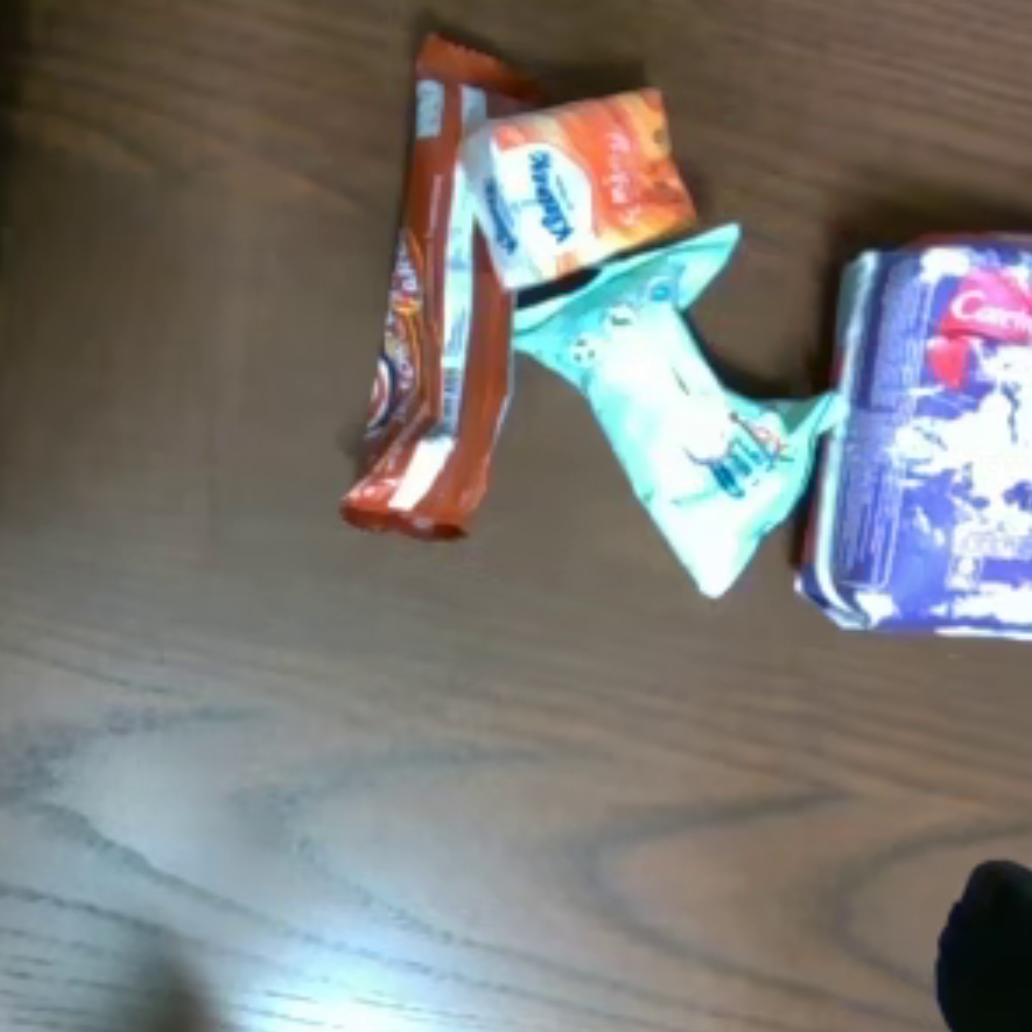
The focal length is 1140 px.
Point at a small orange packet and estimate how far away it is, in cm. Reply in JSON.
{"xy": [571, 169], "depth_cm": 36.3}
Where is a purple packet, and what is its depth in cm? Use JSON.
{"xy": [1005, 533], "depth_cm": 36.4}
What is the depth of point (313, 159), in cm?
40.6
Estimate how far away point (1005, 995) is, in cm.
8.7
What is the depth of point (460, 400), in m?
0.375
